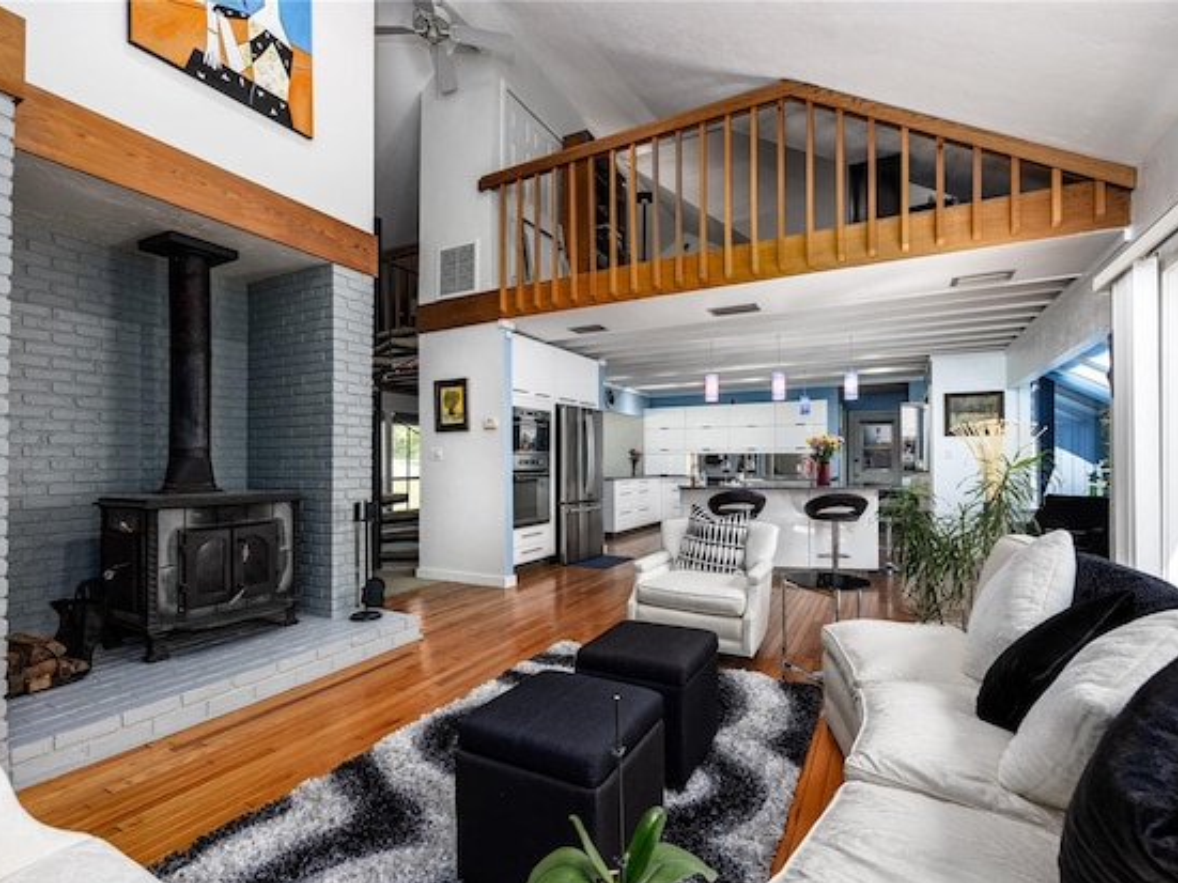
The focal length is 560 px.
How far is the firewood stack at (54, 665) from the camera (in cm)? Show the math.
Edges: (6, 665), (91, 665)
Real span ≈ 38.0 cm
Span in the image = 91 - 6 = 85 px
Distance from the camera = focal length × real span / span in the image = 560 × 38.0 / 85 = 250.4 cm
